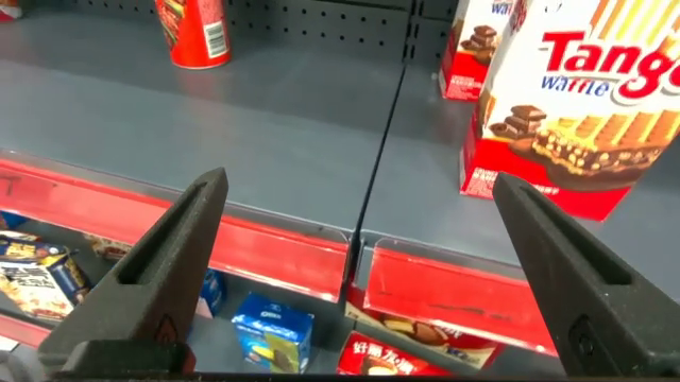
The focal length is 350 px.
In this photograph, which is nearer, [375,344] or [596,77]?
[596,77]

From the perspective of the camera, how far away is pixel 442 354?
507 mm

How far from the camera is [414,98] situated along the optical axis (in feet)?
1.196

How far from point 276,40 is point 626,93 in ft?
1.273

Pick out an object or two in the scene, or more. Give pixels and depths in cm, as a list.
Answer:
- wafer box (563, 96): 19.2 cm

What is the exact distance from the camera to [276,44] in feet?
1.466

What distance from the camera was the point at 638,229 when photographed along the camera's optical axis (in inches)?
9.38

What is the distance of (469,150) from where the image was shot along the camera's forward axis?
0.828 ft

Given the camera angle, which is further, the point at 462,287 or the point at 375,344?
the point at 375,344

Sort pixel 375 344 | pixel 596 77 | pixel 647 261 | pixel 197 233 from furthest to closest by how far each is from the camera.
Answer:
pixel 375 344 > pixel 647 261 > pixel 596 77 > pixel 197 233

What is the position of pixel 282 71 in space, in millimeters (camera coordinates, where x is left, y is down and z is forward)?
(63, -134, 390)

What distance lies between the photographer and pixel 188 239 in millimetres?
88

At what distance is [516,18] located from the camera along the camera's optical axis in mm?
188

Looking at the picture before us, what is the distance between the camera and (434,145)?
0.301 m

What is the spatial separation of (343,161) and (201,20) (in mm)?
222

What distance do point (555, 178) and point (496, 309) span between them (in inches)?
3.67

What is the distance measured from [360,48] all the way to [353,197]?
0.270m

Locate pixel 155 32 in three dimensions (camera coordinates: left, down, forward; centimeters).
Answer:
(24.1, -20.9, 45.5)
